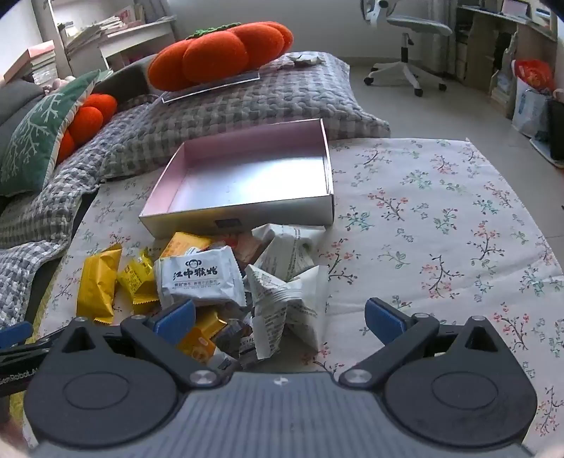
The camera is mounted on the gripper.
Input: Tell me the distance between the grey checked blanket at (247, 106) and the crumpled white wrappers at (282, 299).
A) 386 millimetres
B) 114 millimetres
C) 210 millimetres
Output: A)
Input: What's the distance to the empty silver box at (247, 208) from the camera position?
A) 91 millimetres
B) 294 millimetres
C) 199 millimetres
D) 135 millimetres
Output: B)
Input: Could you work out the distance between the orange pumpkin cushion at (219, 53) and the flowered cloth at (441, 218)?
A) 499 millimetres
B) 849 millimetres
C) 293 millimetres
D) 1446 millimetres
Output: A)
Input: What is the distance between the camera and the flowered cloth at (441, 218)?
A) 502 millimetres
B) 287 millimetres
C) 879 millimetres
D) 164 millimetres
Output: B)
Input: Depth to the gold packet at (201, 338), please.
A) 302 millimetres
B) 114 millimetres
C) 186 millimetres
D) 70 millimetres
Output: C)
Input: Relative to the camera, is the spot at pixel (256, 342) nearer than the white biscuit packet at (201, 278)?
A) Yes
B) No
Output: A)
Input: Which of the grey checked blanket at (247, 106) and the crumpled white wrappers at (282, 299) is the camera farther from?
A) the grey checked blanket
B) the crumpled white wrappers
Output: A)
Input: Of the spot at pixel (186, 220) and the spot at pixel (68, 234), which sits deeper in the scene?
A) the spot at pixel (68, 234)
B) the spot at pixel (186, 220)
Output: A)
